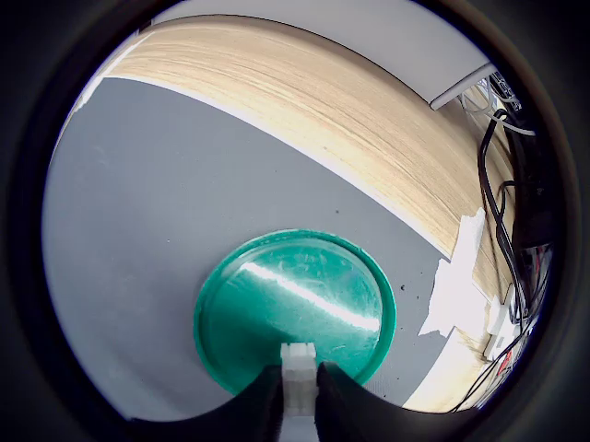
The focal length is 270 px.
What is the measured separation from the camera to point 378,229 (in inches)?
4.49

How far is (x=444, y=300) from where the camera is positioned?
118mm

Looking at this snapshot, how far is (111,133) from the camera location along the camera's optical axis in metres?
0.09

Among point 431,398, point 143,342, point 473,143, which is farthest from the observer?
point 473,143

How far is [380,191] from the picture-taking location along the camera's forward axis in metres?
0.12

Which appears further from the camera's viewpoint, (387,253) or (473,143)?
(473,143)

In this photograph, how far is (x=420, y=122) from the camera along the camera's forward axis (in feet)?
0.43

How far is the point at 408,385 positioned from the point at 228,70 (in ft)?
0.69

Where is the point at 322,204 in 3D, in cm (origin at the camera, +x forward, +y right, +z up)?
(11.0, 1.0, 1.0)

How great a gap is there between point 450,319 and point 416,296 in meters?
0.04

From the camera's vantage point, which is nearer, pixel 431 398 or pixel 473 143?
pixel 431 398

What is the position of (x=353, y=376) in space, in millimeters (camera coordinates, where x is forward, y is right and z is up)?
(100, 26, -70)

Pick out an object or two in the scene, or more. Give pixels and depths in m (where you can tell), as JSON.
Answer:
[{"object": "white terminal", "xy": [297, 365]}, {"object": "green lid", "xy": [295, 295], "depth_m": 0.101}]

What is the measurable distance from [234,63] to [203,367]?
6.27 inches

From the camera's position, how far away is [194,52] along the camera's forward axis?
0.355 feet

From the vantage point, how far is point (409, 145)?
125 mm

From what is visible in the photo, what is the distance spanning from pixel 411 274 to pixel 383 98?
10.0cm

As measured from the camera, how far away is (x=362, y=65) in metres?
0.13
